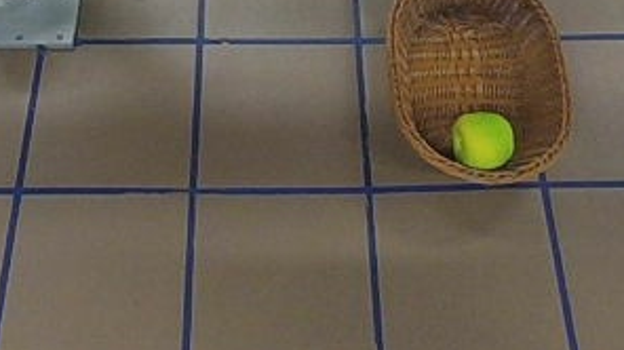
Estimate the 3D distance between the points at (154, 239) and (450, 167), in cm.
39.9
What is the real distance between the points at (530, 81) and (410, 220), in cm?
27.2
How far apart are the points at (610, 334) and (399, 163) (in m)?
0.335
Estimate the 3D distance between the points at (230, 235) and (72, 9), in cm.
43.7
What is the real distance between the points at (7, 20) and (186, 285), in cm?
49.8
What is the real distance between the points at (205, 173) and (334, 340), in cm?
28.1
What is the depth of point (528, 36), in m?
1.132
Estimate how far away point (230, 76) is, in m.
1.154
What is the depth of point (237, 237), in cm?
103.3
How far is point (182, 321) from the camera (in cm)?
97.8
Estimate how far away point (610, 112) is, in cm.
111.7
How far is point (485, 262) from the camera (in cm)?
101.0
